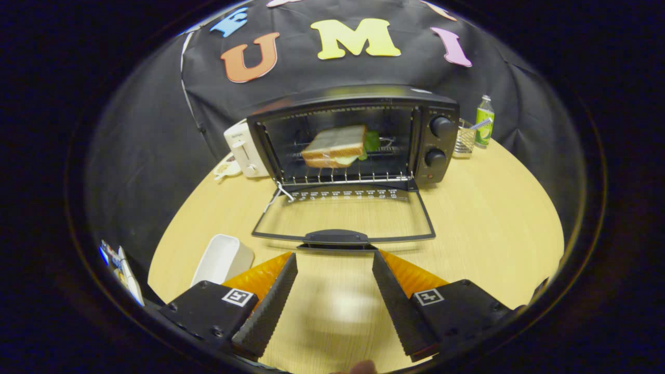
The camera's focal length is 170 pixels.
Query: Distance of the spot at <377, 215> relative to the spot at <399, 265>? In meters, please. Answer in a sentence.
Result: They're about 0.173 m apart.
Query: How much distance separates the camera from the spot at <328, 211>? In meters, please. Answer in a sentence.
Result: The camera is 0.306 m from the spot at <328, 211>.
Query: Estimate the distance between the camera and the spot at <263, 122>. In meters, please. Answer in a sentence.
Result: That's 0.226 m.
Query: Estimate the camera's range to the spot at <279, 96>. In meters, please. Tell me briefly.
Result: Somewhere near 0.586 m.
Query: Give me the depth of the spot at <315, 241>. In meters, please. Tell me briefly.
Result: Roughly 0.205 m.
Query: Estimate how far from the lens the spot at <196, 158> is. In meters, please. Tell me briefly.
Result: Roughly 0.671 m.
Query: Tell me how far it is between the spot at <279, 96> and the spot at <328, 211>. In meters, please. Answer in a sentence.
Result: It comes to 0.623 m.
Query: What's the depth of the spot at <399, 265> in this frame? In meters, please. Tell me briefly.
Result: 0.113 m.
